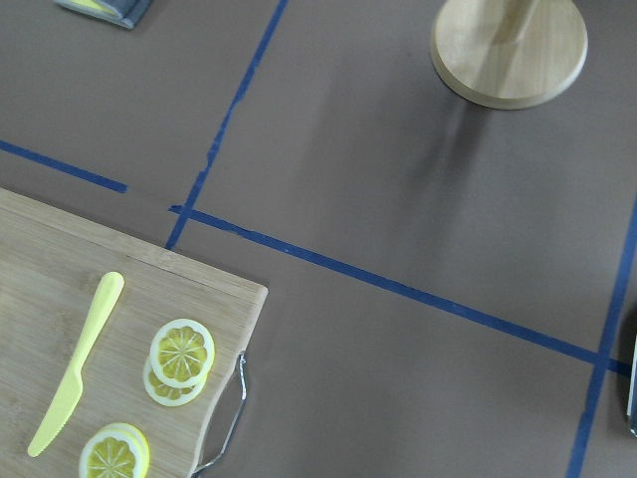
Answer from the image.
[request] Am I right that the spot at pixel column 476, row 357 is closer to the camera than the spot at pixel column 316, row 83, or not?
(a) No
(b) Yes
[reply] b
[request] The spot at pixel column 130, row 323 from the spot at pixel column 478, row 139, distance?
(a) 259 millimetres
(b) 179 millimetres
(c) 375 millimetres
[reply] c
[request] Which is nearer to the camera, would you say: the spot at pixel column 477, row 444 or the spot at pixel column 478, row 139?
(a) the spot at pixel column 478, row 139
(b) the spot at pixel column 477, row 444
[reply] b
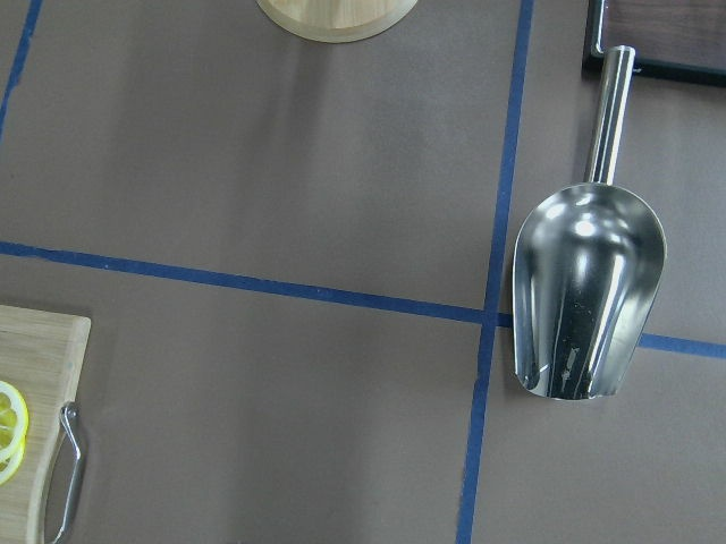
[request] The spot at pixel column 66, row 246 from the spot at pixel column 214, row 465, distance?
(a) 535 millimetres
(b) 328 millimetres
(c) 201 millimetres
[reply] c
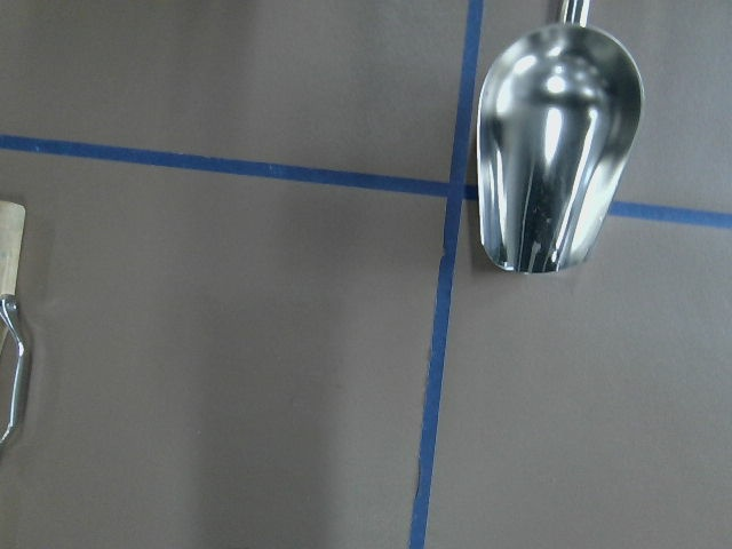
[request] The spot at pixel column 288, row 532 from the spot at pixel column 563, row 395, distance?
(a) 108 millimetres
(b) 391 millimetres
(c) 205 millimetres
(d) 745 millimetres
[reply] c
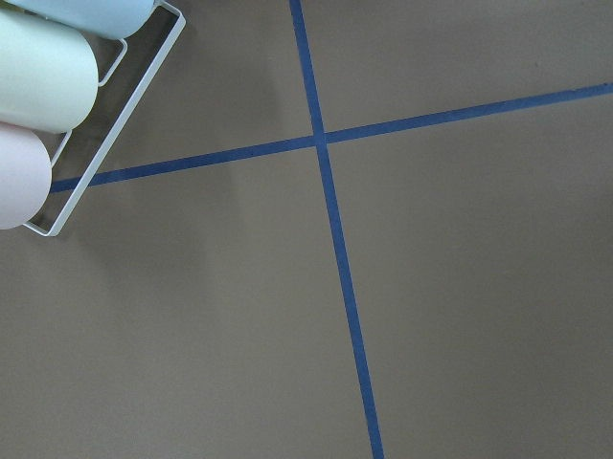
[request] The spot at pixel column 62, row 120 from the spot at pixel column 142, row 155, distance?
(a) 96 millimetres
(b) 40 millimetres
(c) 148 millimetres
(d) 62 millimetres
[reply] a
